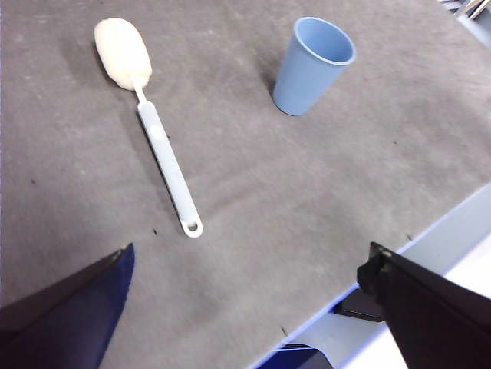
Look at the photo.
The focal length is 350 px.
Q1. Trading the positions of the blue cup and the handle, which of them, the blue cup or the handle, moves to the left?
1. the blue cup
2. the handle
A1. 1.

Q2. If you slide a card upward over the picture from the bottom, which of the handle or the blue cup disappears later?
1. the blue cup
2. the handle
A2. 1.

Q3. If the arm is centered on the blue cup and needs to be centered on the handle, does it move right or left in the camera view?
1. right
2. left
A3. 2.

